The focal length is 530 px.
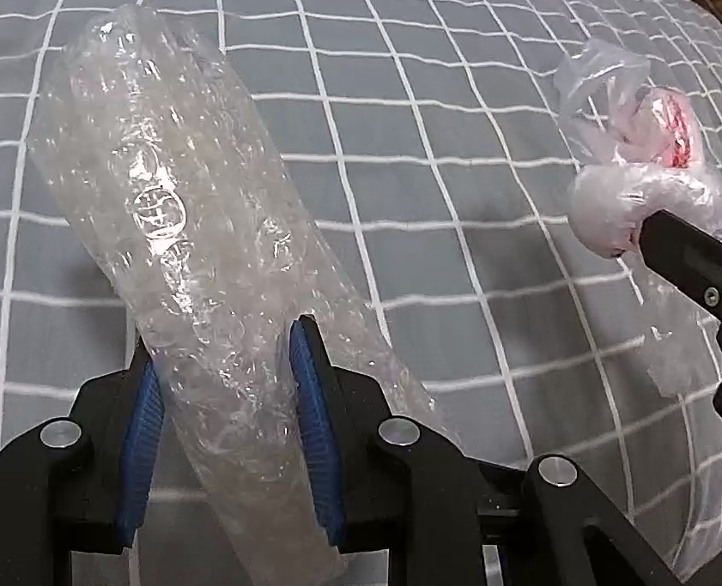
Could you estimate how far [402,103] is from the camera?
27.0 cm

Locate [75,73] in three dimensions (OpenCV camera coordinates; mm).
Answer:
(-61, -48, 95)

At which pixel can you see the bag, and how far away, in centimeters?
[631, 155], 15.9 centimeters

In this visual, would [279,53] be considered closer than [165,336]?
No

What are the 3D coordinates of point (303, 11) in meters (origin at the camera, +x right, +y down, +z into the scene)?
(-0.029, -0.169, 0.287)

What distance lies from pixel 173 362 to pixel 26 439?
0.037 m

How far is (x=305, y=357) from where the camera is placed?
4.02 inches

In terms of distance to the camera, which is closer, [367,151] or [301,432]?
[301,432]

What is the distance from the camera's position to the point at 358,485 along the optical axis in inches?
2.98

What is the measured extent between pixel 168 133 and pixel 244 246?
0.096 ft

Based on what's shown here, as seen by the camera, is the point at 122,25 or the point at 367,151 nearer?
the point at 122,25

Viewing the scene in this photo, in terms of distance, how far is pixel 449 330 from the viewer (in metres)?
0.217

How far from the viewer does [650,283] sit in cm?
16.1

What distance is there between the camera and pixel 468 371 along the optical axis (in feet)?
0.684

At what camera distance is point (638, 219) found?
14.9 centimetres

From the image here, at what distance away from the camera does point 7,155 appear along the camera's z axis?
189 millimetres

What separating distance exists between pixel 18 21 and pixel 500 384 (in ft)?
1.035

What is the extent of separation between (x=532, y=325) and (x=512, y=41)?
0.215 m
